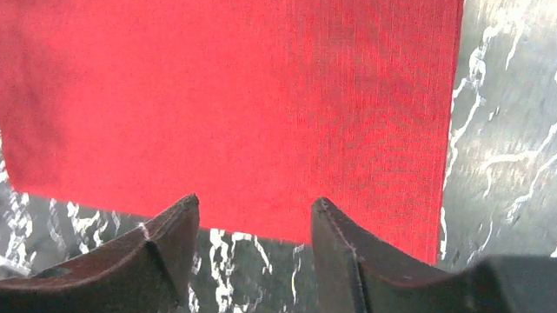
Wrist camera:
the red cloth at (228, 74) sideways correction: Left by 0.025 m.
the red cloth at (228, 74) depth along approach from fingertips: 0.174 m.
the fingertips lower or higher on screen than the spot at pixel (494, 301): Higher.
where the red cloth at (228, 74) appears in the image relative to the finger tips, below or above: Above.
